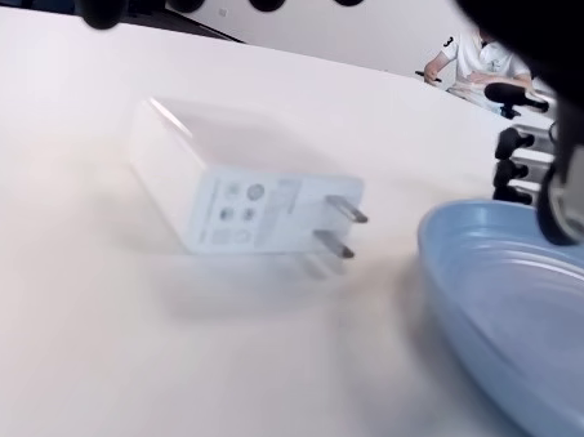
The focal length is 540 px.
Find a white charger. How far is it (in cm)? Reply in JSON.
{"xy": [232, 181], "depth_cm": 14.3}
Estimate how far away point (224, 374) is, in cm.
10.6
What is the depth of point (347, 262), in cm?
17.0
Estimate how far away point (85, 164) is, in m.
0.18
